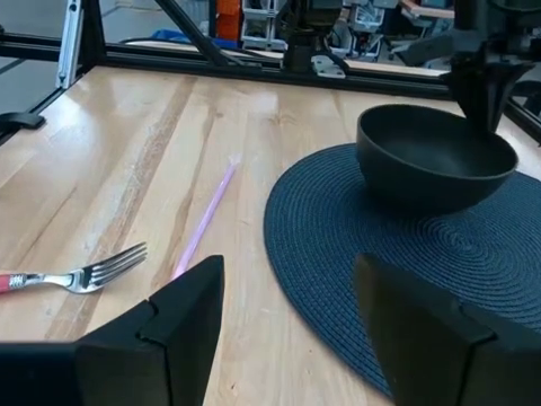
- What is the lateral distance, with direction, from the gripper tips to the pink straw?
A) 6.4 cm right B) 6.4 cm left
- B
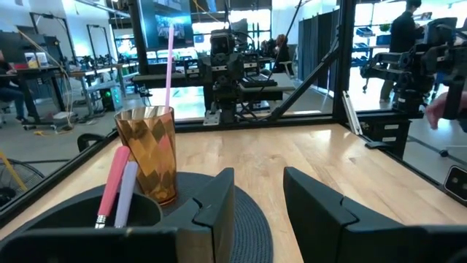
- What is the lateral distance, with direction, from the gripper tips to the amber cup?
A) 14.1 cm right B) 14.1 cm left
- B
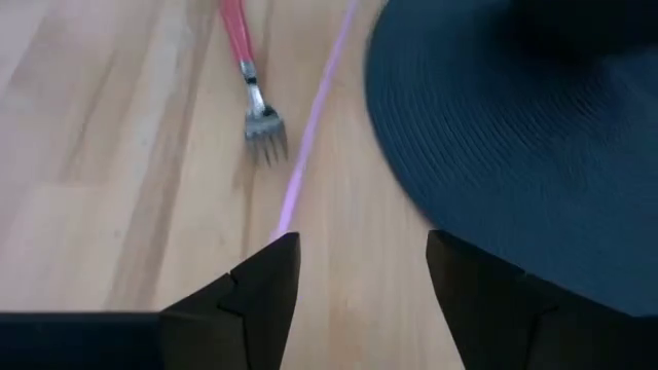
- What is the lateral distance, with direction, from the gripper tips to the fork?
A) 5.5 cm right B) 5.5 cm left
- B
